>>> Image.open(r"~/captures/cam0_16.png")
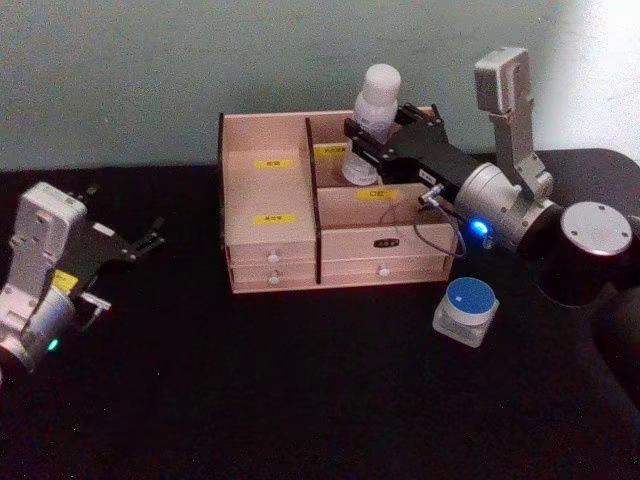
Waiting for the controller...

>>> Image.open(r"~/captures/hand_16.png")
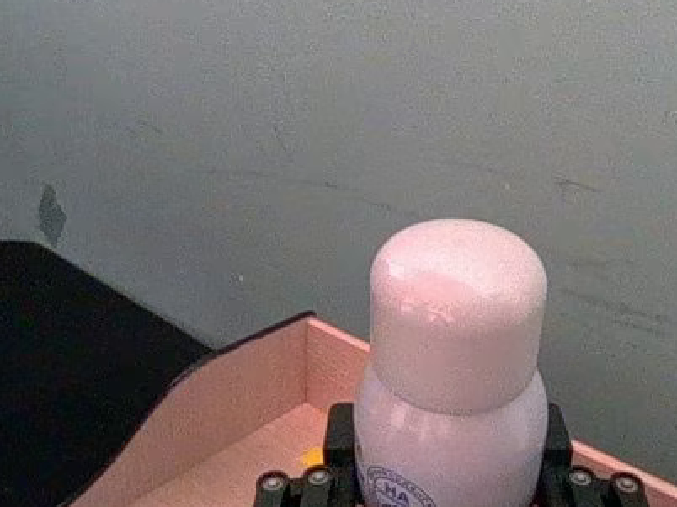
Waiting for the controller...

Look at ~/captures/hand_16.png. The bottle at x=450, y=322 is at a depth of eleven centimetres.
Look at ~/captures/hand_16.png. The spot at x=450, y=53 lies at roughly thirty-six centimetres from the camera.
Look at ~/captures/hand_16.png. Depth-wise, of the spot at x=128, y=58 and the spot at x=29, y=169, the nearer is the spot at x=128, y=58.
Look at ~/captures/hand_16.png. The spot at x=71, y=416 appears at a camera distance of fifty-two centimetres.
